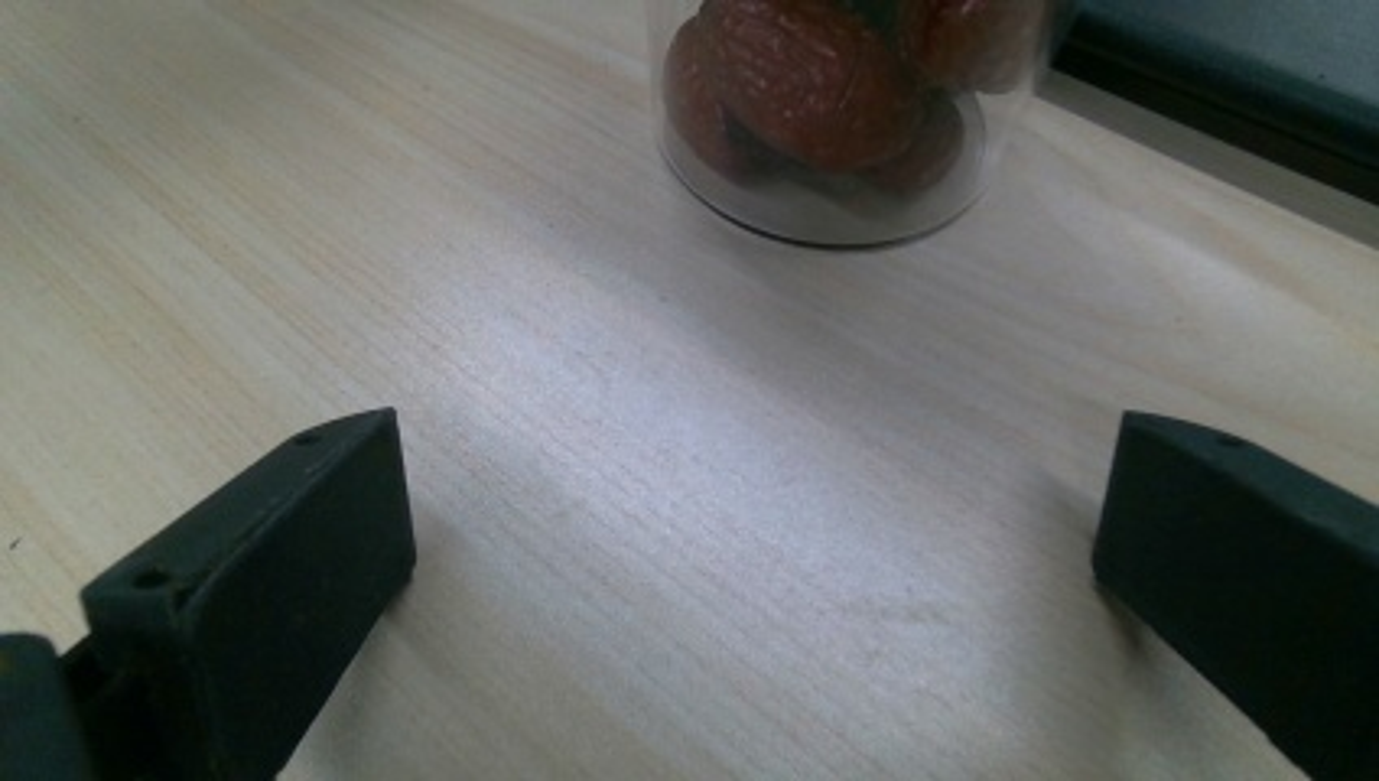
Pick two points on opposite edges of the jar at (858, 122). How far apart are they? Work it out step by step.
Physical size ≈ 5.6 cm
Endpoints: (661, 122), (1013, 122)
Apparent size = 1013 - 661 = 352 px
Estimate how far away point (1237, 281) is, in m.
0.117
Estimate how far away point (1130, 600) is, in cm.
8.4
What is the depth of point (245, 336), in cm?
11.3
